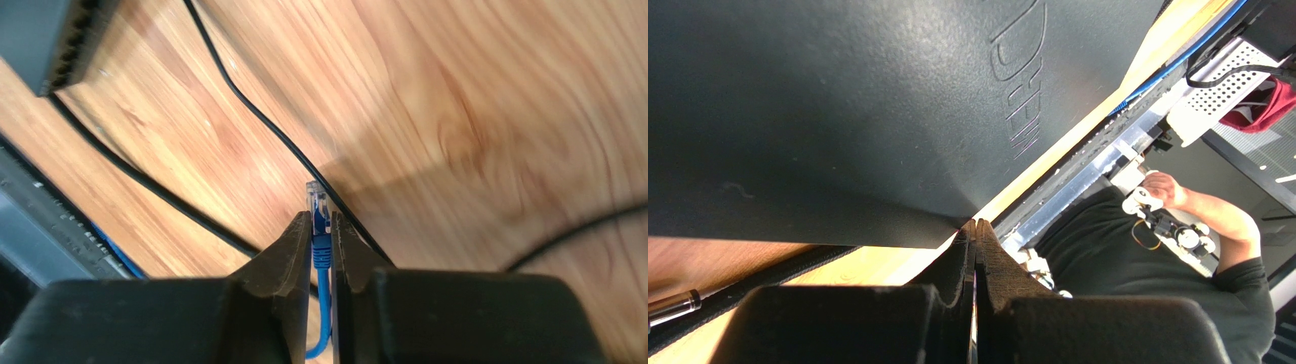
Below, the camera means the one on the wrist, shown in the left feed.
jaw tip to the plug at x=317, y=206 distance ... 0.4 inches
